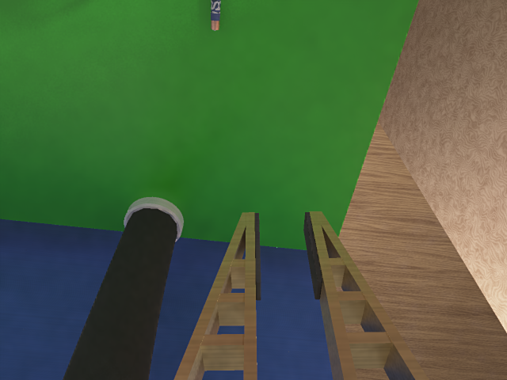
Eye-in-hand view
Along the tool's pointing axis, how far past the tip is the battery at column 215, row 14? Answer in a sentence.
It's 0.360 meters.
distance from fingertips to the spot at column 321, row 114? Answer in a sentence.
The gap is 0.395 meters.
aim check on the battery at column 215, row 14, tolerance 0.031 meters
no
Distance from the jaw tips to the spot at column 207, row 12 along the approach axis? Tell me briefly.
Roughly 0.370 meters.
How far in the gripper's pointing direction does the spot at column 238, row 146 lie beyond the fingertips? Tell me briefly.
0.365 meters along the approach axis.
Camera view: the spot at column 207, row 12 left or right of the gripper? Tell me briefly.
From what I can see, left.
